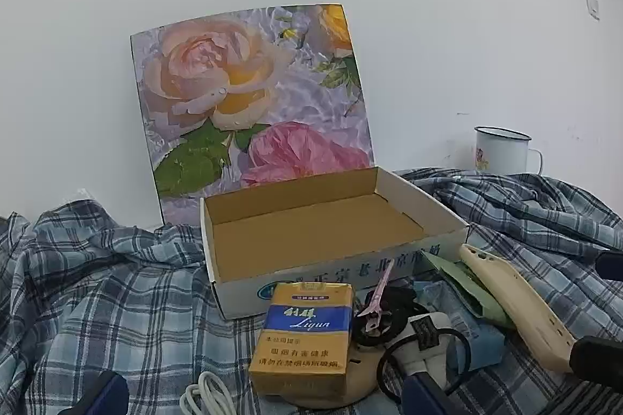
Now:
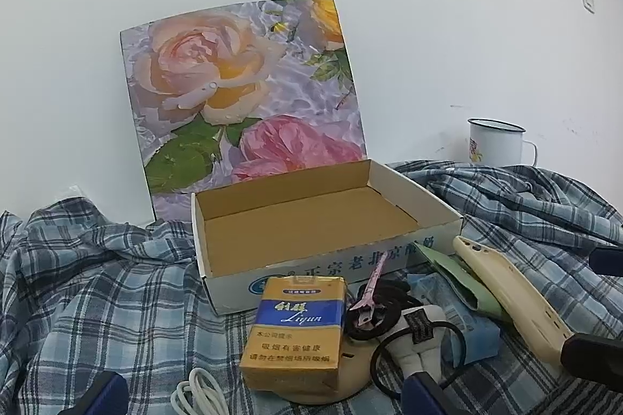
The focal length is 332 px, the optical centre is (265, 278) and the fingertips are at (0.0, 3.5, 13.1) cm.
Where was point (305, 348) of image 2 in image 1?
[313, 353]
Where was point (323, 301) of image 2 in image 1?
[331, 307]
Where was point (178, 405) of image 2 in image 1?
[187, 408]
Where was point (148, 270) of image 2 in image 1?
[156, 274]
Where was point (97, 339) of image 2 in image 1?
[105, 341]
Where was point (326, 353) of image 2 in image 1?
[334, 359]
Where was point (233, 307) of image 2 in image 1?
[241, 312]
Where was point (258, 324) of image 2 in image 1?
[267, 329]
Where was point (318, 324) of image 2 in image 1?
[326, 330]
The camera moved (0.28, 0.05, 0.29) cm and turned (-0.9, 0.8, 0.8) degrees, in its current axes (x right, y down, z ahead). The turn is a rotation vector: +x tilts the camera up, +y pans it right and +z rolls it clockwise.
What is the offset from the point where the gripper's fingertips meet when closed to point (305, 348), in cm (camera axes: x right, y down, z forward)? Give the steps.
Same point in image 1: (313, 353)
Lens distortion: small
Corrected for the turn = (313, 353) rotated by (0.9, -0.8, -0.8) degrees = (309, 347)
Shift in x = 309 - 305 = 4 px, too small to triangulate
Depth ≈ 17.5 cm
Right of the camera = (x - centre x) · depth / focal length = (305 - 265) · 17.5 / 332 = 2.1 cm
Down from the camera = (y - centre y) · depth / focal length = (348 - 278) · 17.5 / 332 = 3.7 cm
Offset = (right, down, depth) - fingertips = (2.1, 3.7, 17.5) - (0.0, 3.5, 13.1) = (2.1, 0.2, 4.4) cm
Between the fingers? no
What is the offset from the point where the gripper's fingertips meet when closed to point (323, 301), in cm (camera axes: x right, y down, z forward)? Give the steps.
Same point in image 1: (331, 307)
Lens distortion: small
Corrected for the turn = (331, 307) rotated by (0.9, -0.8, -0.8) degrees = (326, 301)
Shift in x = 326 - 323 = 3 px, too small to triangulate
Depth ≈ 20.7 cm
Right of the camera = (x - centre x) · depth / focal length = (323 - 265) · 20.7 / 332 = 3.6 cm
Down from the camera = (y - centre y) · depth / focal length = (301 - 278) · 20.7 / 332 = 1.4 cm
Offset = (right, down, depth) - fingertips = (3.6, 1.4, 20.7) - (0.0, 3.5, 13.1) = (3.6, -2.1, 7.6) cm
Between the fingers? no
